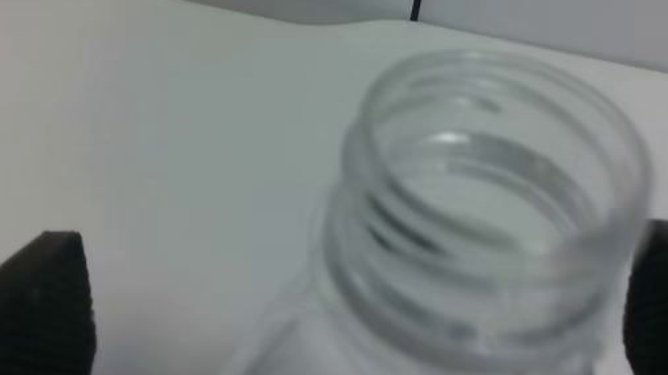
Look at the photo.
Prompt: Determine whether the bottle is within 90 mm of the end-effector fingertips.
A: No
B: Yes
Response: A: No

